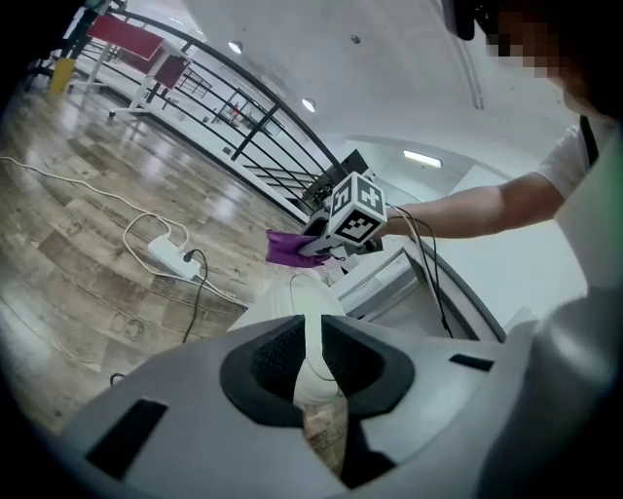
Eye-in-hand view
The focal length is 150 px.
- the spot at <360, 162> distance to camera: 171.3 in
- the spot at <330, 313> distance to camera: 12.6 in
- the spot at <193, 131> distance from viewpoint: 47.5 in
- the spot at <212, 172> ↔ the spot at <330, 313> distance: 61.3 in
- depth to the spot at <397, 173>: 149.6 in
